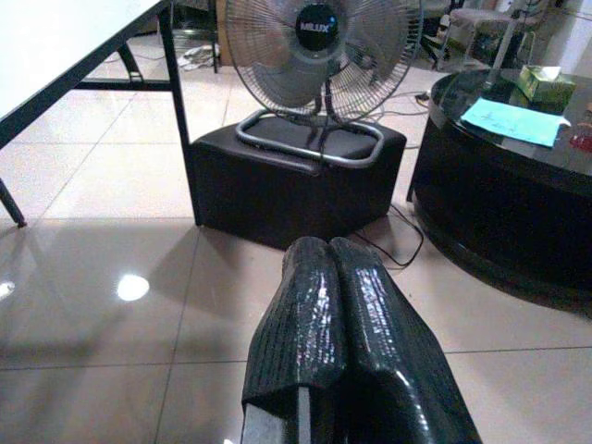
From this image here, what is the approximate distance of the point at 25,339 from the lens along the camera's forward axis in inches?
34.53

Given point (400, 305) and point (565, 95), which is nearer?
point (400, 305)

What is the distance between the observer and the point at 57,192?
1273 mm

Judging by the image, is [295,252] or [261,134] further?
[261,134]

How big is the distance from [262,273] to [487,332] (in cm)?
60.1

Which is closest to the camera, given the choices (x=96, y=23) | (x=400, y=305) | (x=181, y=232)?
(x=400, y=305)

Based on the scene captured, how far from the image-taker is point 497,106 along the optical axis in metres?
1.034

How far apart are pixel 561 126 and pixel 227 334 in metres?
0.990

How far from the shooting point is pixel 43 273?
1.016 meters

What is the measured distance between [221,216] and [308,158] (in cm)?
34.3

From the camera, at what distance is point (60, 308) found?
939 mm

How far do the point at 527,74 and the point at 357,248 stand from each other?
1321mm

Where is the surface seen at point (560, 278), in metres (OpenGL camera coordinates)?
(0.669, -0.144, -0.956)

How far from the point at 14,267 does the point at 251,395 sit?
1235mm

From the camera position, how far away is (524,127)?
37.09 inches

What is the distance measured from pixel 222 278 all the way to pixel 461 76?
989mm

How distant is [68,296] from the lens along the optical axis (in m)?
0.965

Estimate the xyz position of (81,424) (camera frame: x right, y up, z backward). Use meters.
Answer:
(-0.438, -0.408, -0.759)

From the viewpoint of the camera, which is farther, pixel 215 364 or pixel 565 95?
pixel 565 95

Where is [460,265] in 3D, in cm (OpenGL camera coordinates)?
(47.5, -12.5, -110.3)

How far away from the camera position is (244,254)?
43.36 inches

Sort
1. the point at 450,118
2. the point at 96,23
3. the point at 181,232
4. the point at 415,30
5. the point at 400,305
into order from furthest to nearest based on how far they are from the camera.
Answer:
the point at 181,232 → the point at 450,118 → the point at 415,30 → the point at 96,23 → the point at 400,305

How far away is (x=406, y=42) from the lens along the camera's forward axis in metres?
0.820
